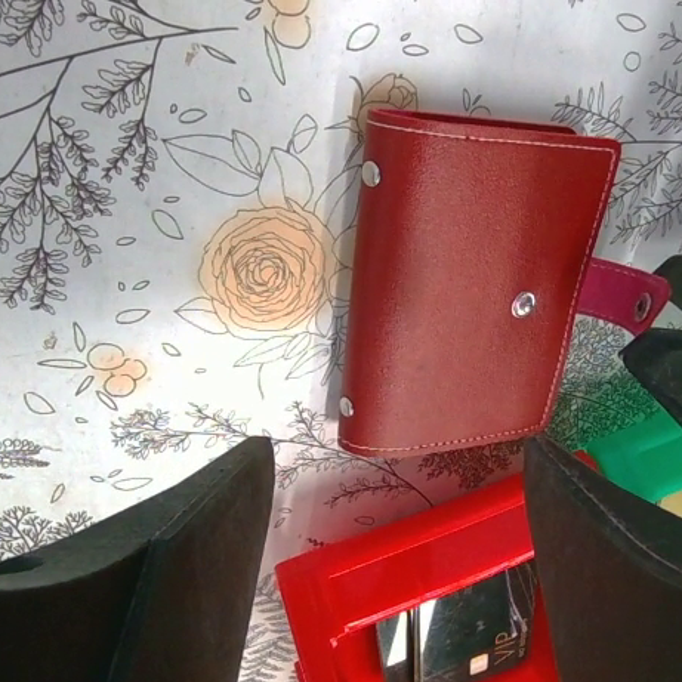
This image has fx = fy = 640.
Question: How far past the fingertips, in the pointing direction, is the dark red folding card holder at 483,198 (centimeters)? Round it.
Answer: 7

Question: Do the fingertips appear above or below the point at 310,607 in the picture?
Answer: above

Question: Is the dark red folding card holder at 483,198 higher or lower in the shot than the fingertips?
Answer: higher

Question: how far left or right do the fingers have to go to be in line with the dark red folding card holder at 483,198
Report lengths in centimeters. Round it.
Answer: 2 to the right

